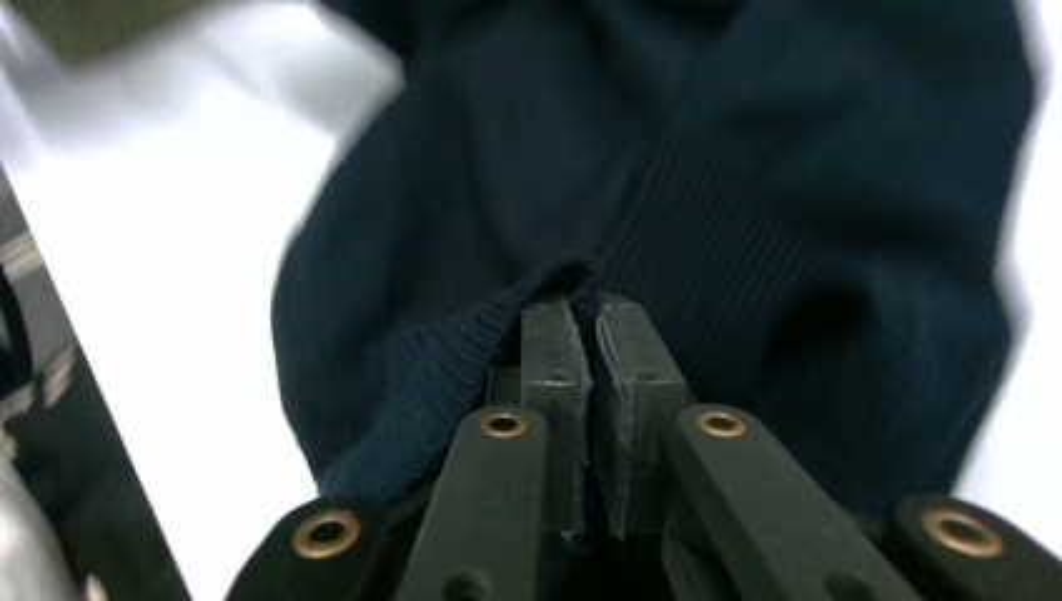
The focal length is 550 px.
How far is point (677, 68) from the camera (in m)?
0.21
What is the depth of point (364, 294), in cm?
18.7
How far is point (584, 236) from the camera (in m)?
0.18
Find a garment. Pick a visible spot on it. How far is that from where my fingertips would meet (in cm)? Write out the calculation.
Where the fingertips would meet: at (573, 331), depth ≈ 11.2 cm
Garment: at (732, 161), depth ≈ 18.4 cm
Ahead = object depth − fingertip depth = 18.4 − 11.2 = 7.2 cm
Right of the fingertips ≈ 6.0 cm
Down from the fingertips ≈ -5.4 cm
Straight-line distance = √(ahead² + right² + down²) = √(7.2² + 6.0² + (-5.4)²) = 10.8 cm
